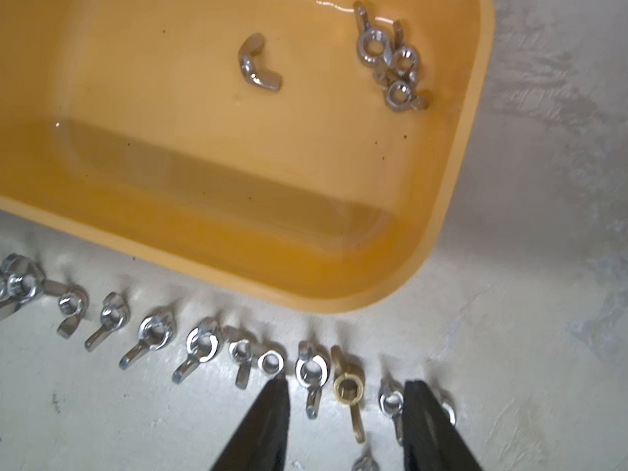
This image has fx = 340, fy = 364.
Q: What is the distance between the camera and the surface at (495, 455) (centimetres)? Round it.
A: Estimated at 20cm.
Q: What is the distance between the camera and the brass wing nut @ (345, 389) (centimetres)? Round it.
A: Estimated at 21cm.
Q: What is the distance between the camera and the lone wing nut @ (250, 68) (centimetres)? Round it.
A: Estimated at 20cm.
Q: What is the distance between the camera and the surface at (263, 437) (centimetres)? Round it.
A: Estimated at 8cm.
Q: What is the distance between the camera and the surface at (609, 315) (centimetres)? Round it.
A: Estimated at 19cm.
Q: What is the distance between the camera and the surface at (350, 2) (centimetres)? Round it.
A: Estimated at 19cm.
